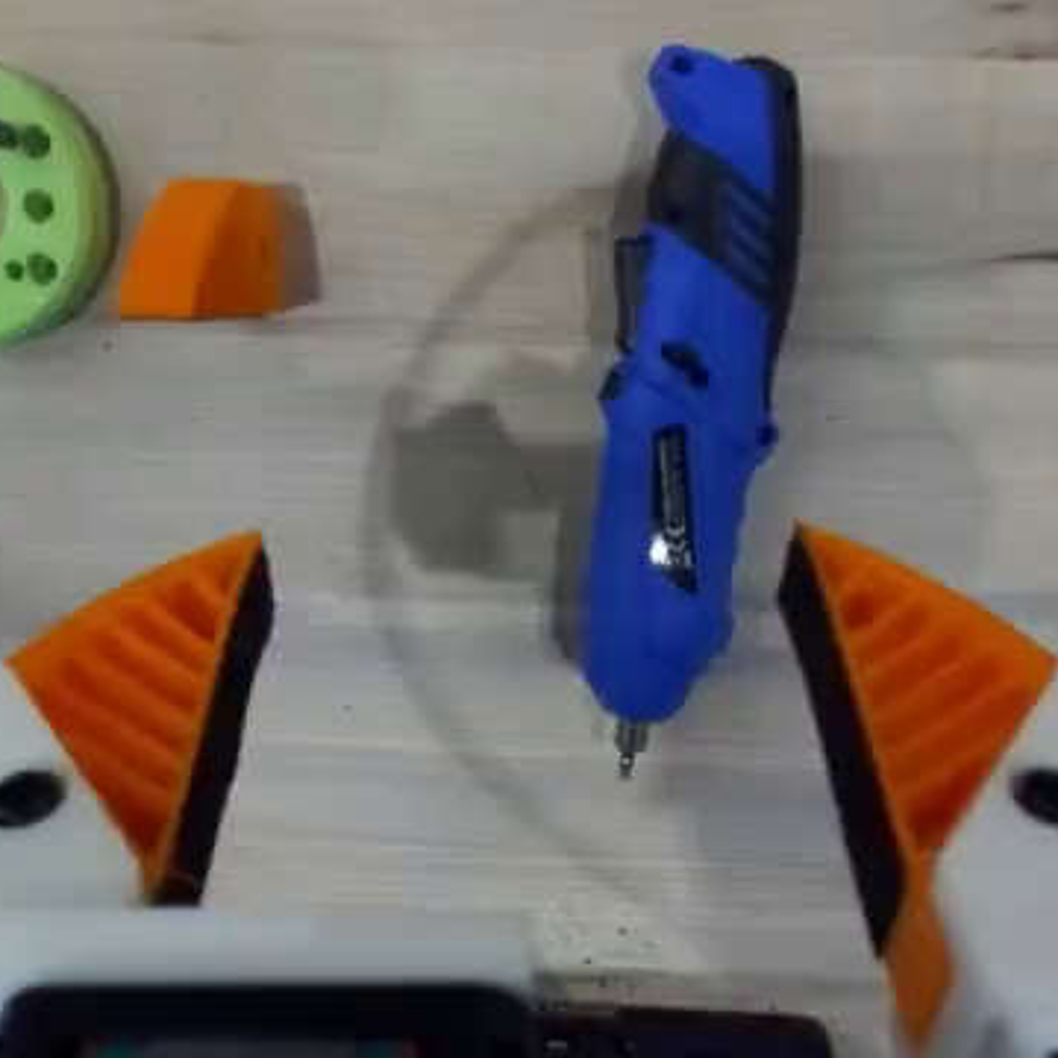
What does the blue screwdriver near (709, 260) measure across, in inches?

About 2.0 inches

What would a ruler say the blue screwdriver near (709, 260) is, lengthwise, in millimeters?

About 197 millimeters

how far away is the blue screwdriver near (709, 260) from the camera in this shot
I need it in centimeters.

About 31.1 centimeters

